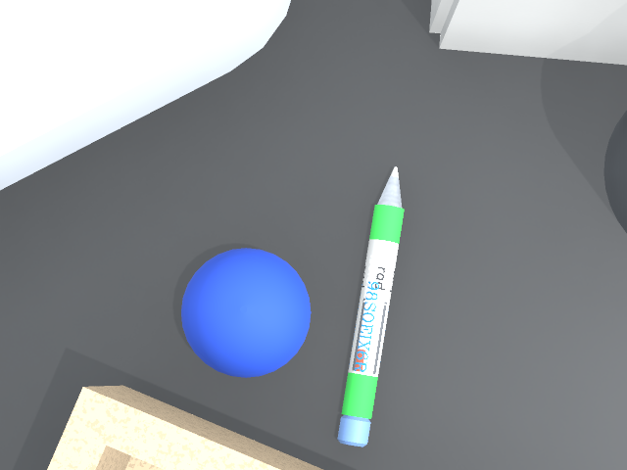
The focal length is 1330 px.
[request] What is the distance between the camera and the pen at (372,315)?
[reply] Around 39.9 centimeters.
[request] Measure the straight-line distance from the pen at (372,315) to the ball at (246,312).
[reply] Around 4.7 centimeters.
[request] distance camera the ball at (246,312)
[reply] Around 37.0 centimeters.
[request] In this picture, how far from the camera is the spot at pixel (519,203)?
[reply] Around 41.2 centimeters.
[request] What's the length of the vector from the spot at pixel (36,95) to the spot at pixel (348,41)?
[reply] Around 9.8 centimeters.
